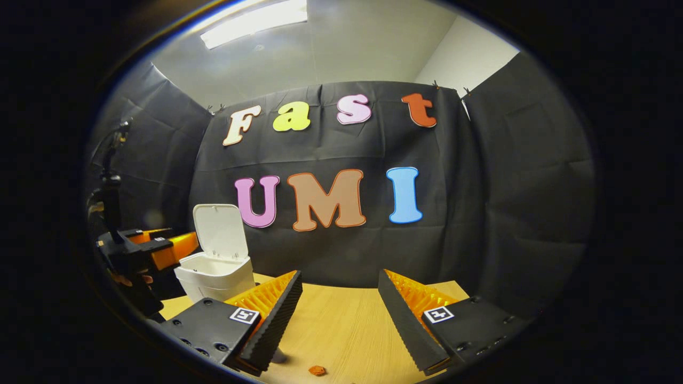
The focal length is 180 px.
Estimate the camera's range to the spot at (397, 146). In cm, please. 74.0 centimetres
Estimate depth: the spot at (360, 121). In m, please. 0.778 metres
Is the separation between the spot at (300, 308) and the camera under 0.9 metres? yes
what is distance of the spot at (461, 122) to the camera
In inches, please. 26.3 inches
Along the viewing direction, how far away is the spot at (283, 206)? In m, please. 0.835 metres
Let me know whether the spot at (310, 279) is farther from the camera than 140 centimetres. no
